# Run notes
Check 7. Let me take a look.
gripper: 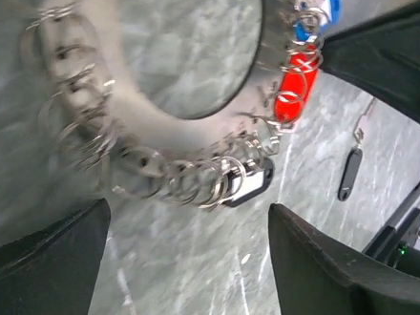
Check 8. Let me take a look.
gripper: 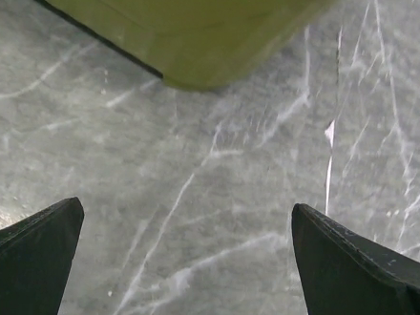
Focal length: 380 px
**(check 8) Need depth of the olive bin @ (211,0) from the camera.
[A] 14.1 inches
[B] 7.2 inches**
B

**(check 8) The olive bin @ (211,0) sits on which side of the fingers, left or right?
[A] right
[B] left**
A

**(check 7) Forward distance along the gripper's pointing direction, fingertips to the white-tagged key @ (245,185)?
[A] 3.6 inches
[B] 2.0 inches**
B

